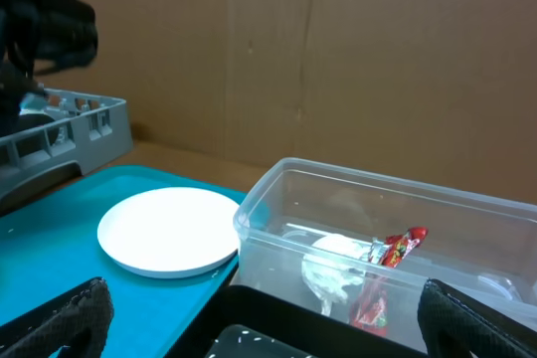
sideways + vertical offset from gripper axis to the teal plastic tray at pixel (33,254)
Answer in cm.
27.0 centimetres left, 16.4 centimetres down
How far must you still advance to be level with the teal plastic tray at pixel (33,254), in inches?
9.0 inches
